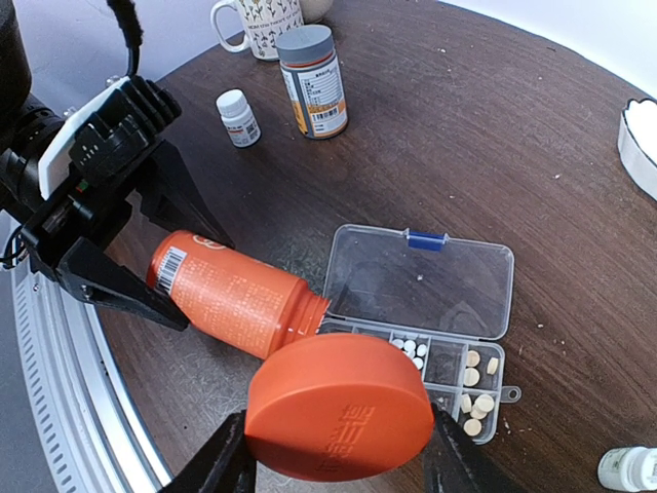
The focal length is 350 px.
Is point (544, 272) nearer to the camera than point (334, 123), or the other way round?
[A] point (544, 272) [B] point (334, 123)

A

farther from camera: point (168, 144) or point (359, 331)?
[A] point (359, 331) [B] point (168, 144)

A

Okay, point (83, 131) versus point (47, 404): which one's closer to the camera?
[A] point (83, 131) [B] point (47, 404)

A

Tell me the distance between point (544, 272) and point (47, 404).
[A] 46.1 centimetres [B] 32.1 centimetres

A

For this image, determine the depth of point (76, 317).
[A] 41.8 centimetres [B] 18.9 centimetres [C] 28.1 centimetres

C

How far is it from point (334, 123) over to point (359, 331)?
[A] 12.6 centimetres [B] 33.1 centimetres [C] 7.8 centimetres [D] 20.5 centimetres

D

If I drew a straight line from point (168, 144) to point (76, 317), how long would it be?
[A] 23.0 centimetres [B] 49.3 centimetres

A

